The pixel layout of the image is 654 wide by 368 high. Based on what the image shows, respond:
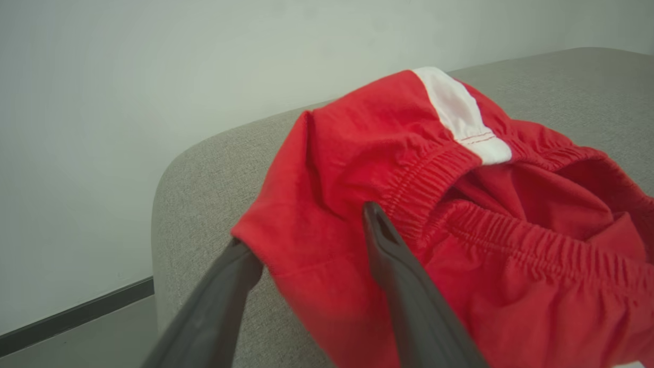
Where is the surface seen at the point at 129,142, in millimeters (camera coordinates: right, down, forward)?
(-267, -57, 348)

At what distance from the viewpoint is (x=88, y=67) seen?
28.5 centimetres

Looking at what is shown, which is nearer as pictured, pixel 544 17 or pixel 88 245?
pixel 88 245

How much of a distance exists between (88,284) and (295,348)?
544 mm

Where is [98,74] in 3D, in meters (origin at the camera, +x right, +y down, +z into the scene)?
(-0.261, -0.125, 0.293)

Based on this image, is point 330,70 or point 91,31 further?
point 330,70

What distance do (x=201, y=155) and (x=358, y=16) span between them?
29.5 centimetres

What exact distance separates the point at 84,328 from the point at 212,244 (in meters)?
0.490

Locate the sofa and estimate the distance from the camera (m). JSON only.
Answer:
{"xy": [199, 204], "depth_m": 0.190}

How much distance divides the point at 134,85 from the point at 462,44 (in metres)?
0.516

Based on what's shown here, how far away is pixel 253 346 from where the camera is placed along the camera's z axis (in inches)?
4.54

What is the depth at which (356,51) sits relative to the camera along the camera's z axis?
40.3 centimetres

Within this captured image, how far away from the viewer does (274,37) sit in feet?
1.142

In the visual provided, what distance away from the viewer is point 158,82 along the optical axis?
324 mm

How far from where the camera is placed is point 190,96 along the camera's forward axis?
34.8 cm

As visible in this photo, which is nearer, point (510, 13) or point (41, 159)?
point (41, 159)

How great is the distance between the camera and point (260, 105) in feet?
1.289

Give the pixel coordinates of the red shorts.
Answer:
[359,167]

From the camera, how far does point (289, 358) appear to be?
109 mm
